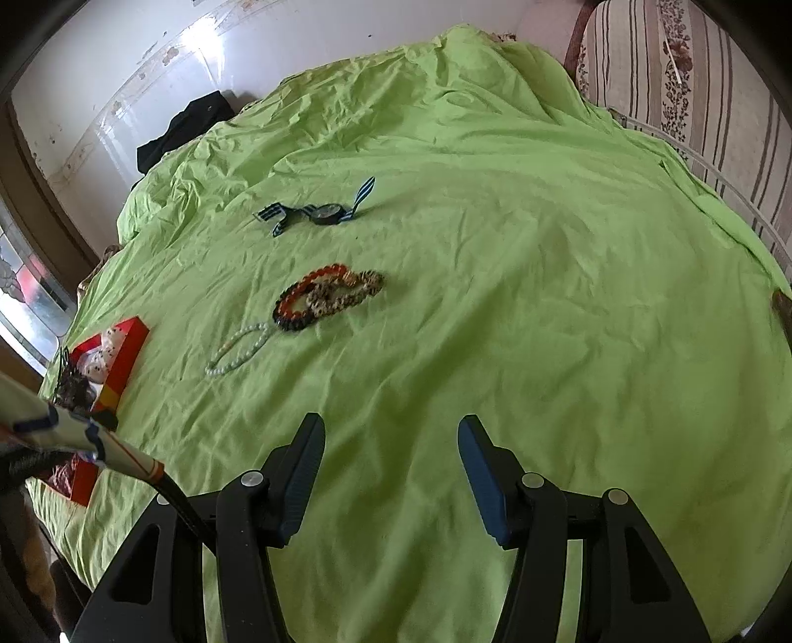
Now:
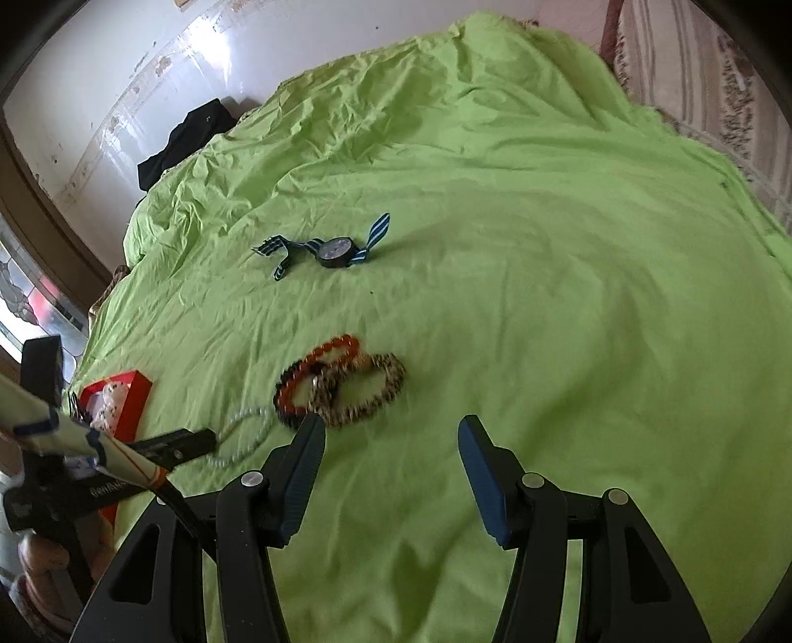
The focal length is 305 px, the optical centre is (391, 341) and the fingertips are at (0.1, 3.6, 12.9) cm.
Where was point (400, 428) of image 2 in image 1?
[380, 317]
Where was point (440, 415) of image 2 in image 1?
[411, 304]
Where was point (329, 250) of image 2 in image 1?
[322, 212]
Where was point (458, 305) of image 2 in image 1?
[425, 239]
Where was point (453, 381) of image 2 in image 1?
[421, 283]
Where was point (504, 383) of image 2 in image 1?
[460, 281]
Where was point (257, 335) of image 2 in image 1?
[258, 274]
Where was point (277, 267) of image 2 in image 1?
[276, 226]
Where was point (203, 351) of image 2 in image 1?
[205, 293]
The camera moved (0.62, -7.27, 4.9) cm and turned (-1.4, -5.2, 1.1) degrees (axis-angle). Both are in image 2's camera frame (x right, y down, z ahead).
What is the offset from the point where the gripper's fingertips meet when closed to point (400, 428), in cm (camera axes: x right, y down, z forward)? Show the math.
Match in image 1: (380, 317)
Lens distortion: small
With the camera's turn undone = (380, 317) rotated by (1.4, 5.2, -1.1) degrees = (407, 309)
Shift in y = 309 − 428 = -119 px
Pixels from centre = 309 − 341 = -32 px
Depth = (focal length × move down − pixels from centre × move ahead) / shift = (305 × (-7.27) − (-32) × 4.9) / (-119) = (-2217.35 − (-156.8)) / (-119) = -2060.55 / (-119) = 17.3 cm
Right of the camera ≈ 0.6 cm
Down from the camera ≈ 5.1 cm
From the fingertips = (right, down, depth) − fingertips = (0.6, 5.1, 17.3) − (0.1, 3.6, 12.9) = (0.5, 1.5, 4.4) cm
Would closing now pinch that exact spot? no
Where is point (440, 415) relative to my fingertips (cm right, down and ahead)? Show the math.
Match in image 1: (411, 304)
Lens distortion: small
With the camera's turn undone = (411, 304) rotated by (1.4, 5.2, -1.1) degrees = (438, 295)
Shift in y = 295 − 415 = -120 px
Pixels from centre = 295 − 341 = -46 px
Depth = (focal length × move down − pixels from centre × move ahead) / shift = (305 × (-7.27) − (-46) × 4.9) / (-120) = (-2217.35 − (-225.4)) / (-120) = -1991.95 / (-120) = 16.6 cm
Right of the camera ≈ 2.8 cm
Down from the camera ≈ 4.2 cm
From the fingertips = (right, down, depth) − fingertips = (2.8, 4.2, 16.6) − (0.1, 3.6, 12.9) = (2.7, 0.6, 3.7) cm
Would closing now pinch that exact spot? no
